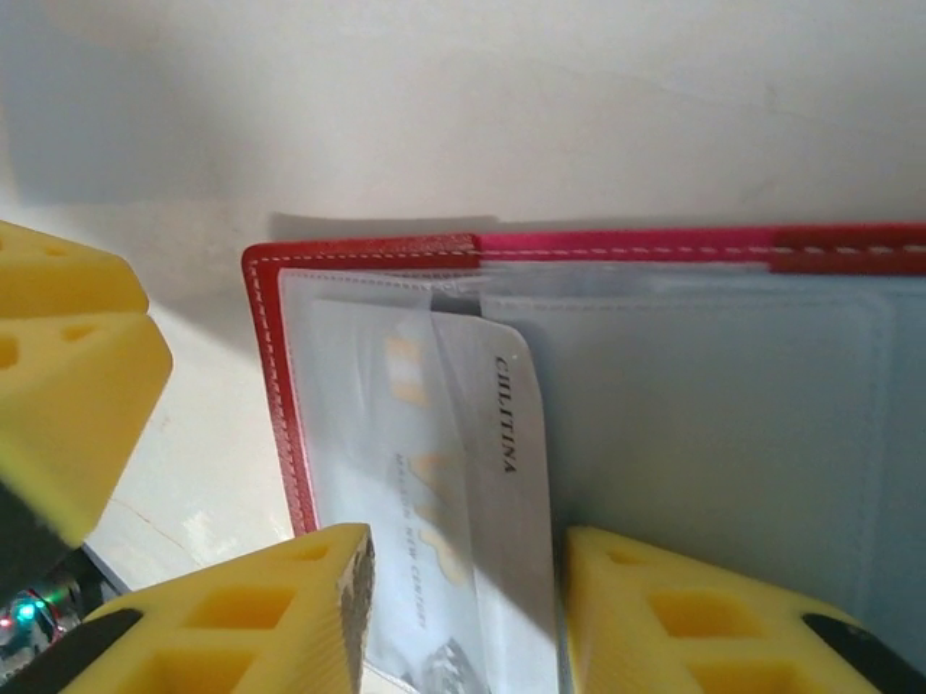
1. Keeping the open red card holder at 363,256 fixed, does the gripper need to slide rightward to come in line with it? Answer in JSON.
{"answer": false}
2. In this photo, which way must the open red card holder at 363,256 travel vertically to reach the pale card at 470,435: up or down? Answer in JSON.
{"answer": "down"}
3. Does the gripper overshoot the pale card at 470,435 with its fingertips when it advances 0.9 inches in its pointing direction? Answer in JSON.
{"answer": true}
